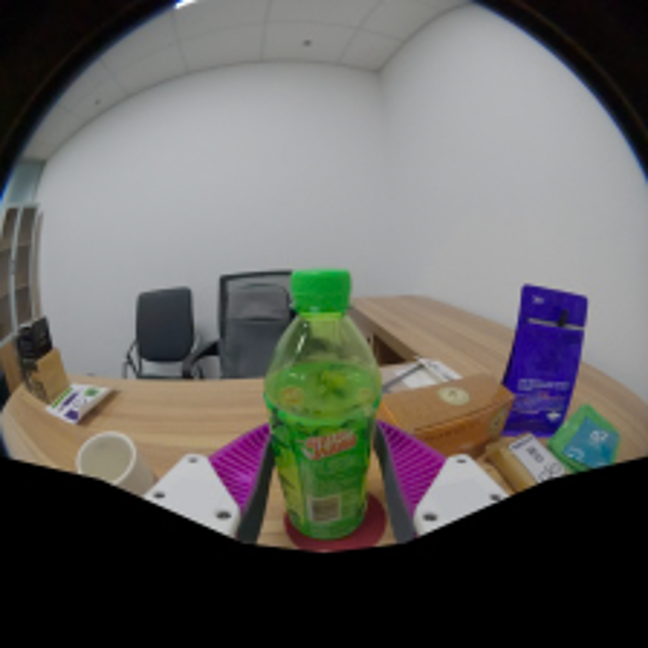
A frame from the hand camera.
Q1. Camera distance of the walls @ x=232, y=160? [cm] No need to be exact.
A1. 123 centimetres

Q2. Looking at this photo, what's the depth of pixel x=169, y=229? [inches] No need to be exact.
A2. 49 inches

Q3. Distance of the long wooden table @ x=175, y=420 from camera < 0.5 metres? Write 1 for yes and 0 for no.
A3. 1

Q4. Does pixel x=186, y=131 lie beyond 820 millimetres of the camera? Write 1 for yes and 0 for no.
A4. 1

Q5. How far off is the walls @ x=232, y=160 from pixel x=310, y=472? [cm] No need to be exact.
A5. 164 centimetres

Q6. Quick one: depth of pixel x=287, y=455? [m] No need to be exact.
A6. 0.12 metres

